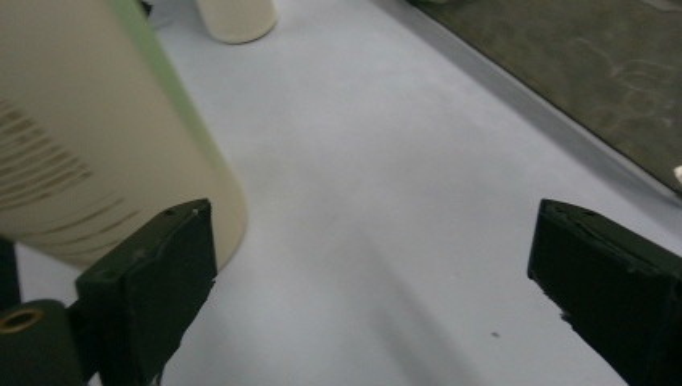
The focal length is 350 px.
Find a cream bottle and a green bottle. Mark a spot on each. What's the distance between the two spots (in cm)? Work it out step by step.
Cream bottle: pixel (238, 18), depth ≈ 25.2 cm
Green bottle: pixel (87, 137), depth ≈ 9.2 cm
Offset across the image ≈ 11.2 cm
Depth offset = 25.2 − 9.2 = 16.0 cm
Total distance = √(offset across the image² + depth offset²) = √(11.2² + 16.0²) = 19.5 cm
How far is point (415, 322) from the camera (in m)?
0.156
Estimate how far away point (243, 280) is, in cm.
17.1
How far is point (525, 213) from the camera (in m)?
0.179
